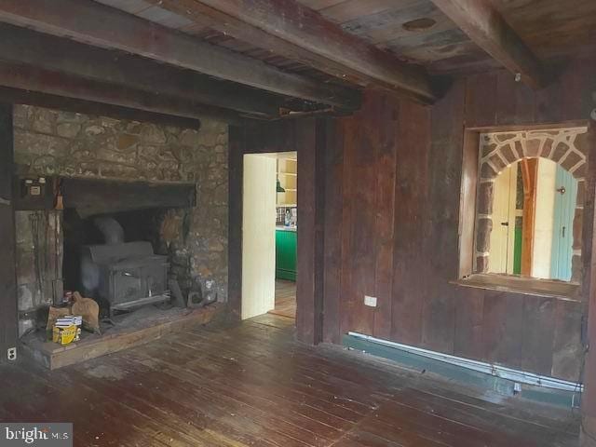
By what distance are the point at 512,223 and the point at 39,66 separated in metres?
4.11

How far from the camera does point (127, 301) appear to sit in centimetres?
404

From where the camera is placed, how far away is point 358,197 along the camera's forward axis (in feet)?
12.2

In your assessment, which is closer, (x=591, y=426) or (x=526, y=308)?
(x=591, y=426)

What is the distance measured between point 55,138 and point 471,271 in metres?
3.44

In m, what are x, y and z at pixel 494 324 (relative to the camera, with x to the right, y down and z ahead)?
(1.36, 0.70, 3.11)

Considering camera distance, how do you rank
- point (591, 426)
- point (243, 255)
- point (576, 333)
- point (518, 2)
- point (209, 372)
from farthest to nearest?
point (243, 255), point (209, 372), point (576, 333), point (591, 426), point (518, 2)

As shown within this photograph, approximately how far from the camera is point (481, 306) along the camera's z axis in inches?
124

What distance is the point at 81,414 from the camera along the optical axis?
2660 millimetres

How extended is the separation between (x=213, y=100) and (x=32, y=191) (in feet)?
5.21

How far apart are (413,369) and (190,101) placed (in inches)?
106

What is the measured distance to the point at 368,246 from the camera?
3.68 m

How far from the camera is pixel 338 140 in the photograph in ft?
12.5

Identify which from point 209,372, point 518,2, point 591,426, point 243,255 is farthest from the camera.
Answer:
point 243,255

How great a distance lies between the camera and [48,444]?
7.85 ft

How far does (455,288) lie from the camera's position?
10.7 feet

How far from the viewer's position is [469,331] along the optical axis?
3211mm

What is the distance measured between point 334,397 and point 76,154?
2795 mm

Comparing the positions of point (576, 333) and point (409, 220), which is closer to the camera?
point (576, 333)

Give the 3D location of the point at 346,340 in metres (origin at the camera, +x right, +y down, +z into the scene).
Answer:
(0.42, 1.00, 3.85)

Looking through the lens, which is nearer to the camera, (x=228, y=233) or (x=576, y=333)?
(x=576, y=333)

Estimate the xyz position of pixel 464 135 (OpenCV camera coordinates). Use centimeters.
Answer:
(117, -62, 316)

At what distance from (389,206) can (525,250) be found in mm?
2280
